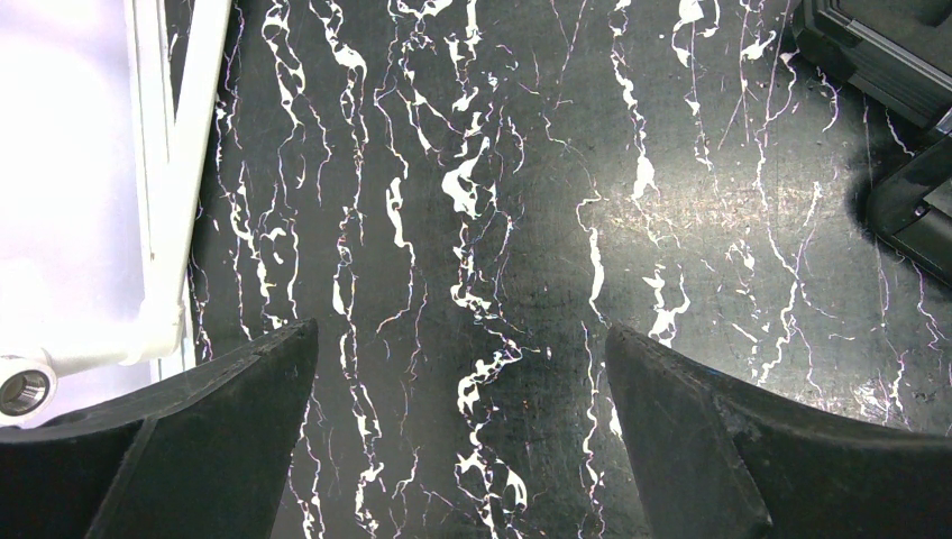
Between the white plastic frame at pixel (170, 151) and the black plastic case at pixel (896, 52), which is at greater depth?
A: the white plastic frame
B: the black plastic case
A
